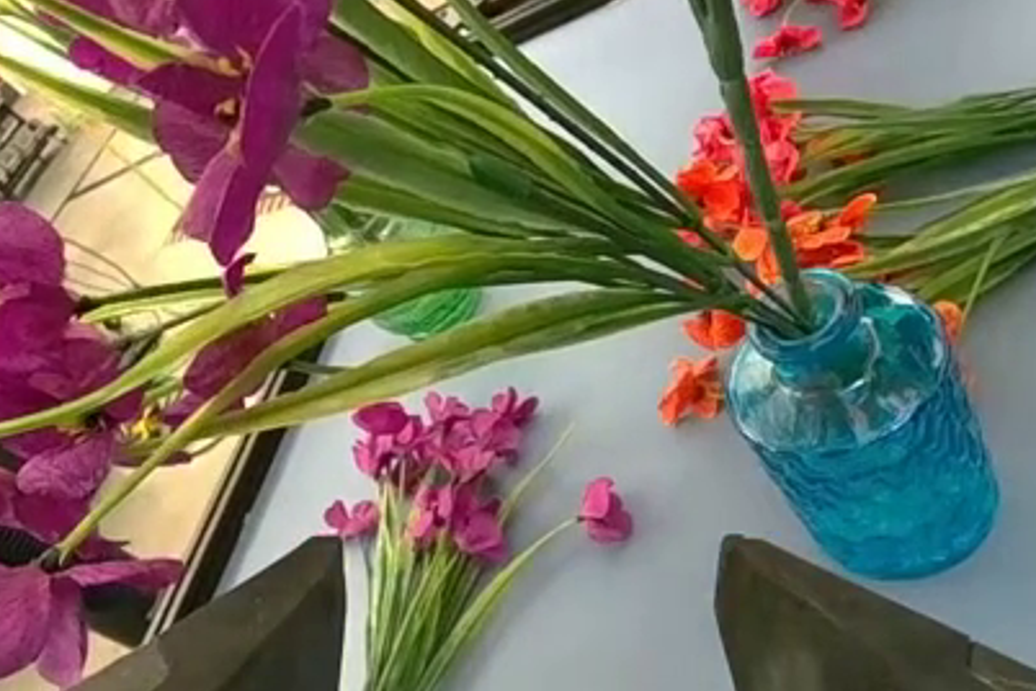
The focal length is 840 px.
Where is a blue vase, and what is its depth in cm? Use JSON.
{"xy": [854, 418], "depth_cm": 22.7}
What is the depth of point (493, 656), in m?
0.362
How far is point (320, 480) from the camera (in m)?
0.507
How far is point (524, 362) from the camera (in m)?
0.456
